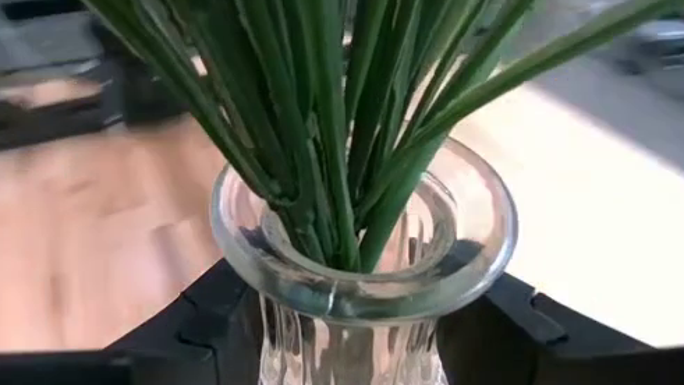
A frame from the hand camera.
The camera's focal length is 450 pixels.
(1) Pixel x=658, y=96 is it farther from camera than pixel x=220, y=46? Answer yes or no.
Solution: yes
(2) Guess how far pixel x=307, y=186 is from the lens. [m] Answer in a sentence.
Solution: Pixel x=307, y=186 appears at a camera distance of 0.072 meters.
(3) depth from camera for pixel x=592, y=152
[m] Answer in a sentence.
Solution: Pixel x=592, y=152 is at a depth of 0.558 meters.
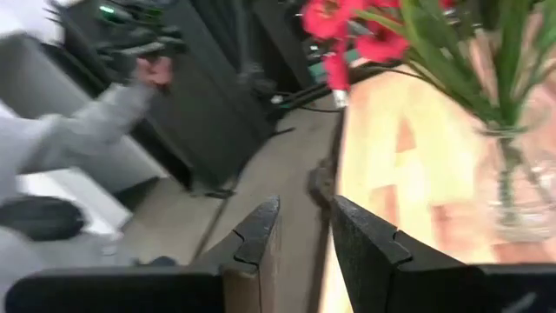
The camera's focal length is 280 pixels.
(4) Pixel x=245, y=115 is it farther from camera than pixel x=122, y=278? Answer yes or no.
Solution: yes
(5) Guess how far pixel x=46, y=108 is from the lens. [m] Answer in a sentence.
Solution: Pixel x=46, y=108 appears at a camera distance of 2.663 meters.
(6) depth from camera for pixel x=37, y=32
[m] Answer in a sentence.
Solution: Pixel x=37, y=32 is at a depth of 2.437 meters.
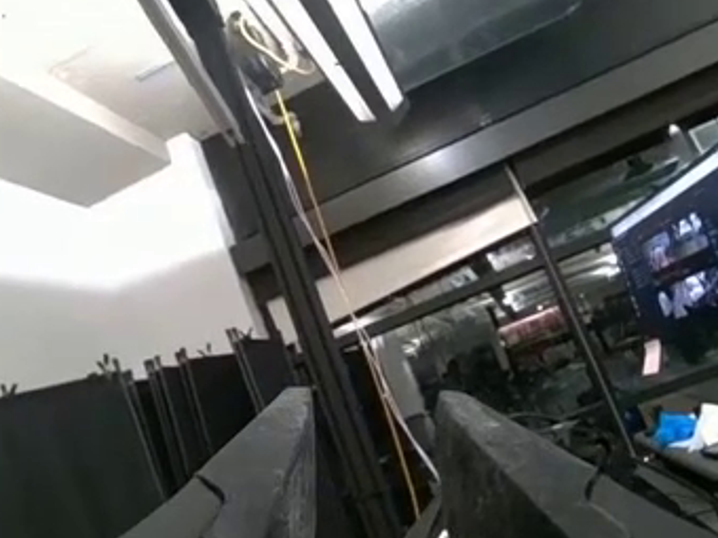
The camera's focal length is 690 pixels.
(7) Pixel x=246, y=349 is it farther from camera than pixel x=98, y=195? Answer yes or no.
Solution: no
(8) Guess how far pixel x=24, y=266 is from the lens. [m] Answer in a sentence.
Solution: Pixel x=24, y=266 appears at a camera distance of 3.182 meters.
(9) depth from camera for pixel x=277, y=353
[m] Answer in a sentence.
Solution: Pixel x=277, y=353 is at a depth of 3.190 meters.
